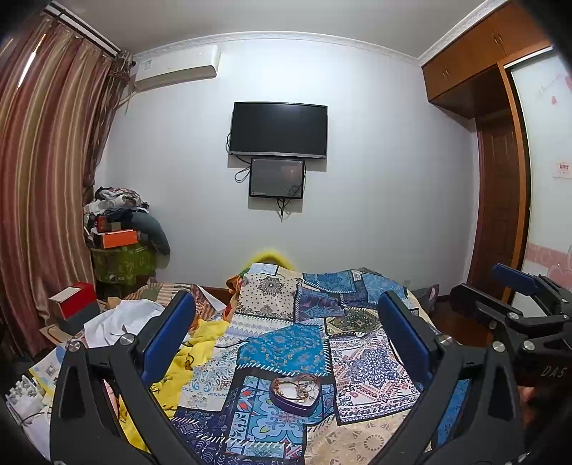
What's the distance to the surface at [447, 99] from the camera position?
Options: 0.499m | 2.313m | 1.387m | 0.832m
1.387m
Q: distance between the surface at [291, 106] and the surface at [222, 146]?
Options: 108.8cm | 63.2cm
63.2cm
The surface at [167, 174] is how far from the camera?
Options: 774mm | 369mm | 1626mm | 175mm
1626mm
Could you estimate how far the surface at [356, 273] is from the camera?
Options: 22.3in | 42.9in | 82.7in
42.9in
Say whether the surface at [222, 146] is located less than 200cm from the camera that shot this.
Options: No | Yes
Yes
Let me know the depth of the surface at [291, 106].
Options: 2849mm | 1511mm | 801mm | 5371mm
1511mm
